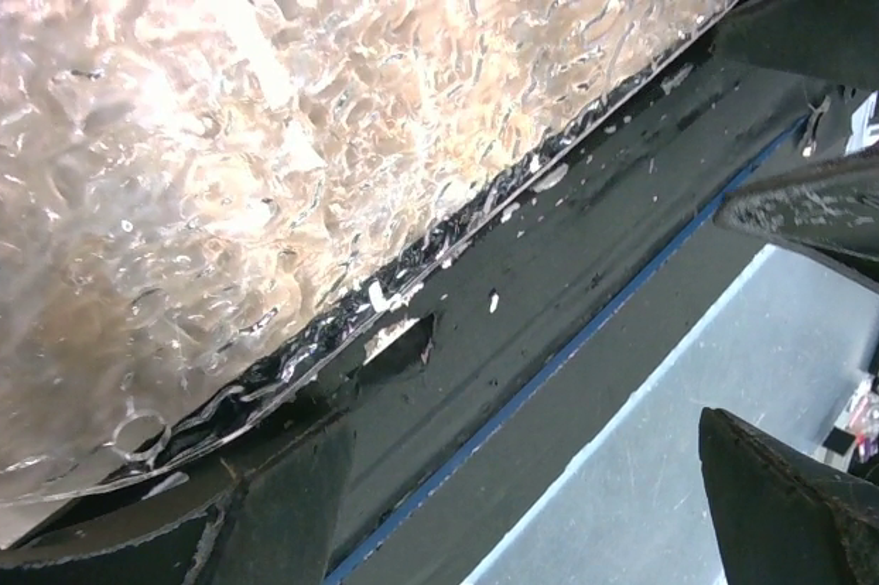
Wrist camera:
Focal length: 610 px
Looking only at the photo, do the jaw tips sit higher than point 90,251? No.
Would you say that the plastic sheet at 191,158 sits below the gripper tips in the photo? No.
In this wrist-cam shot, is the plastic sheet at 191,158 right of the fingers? no
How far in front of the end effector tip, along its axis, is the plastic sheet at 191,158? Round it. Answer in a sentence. I'd say 1cm.
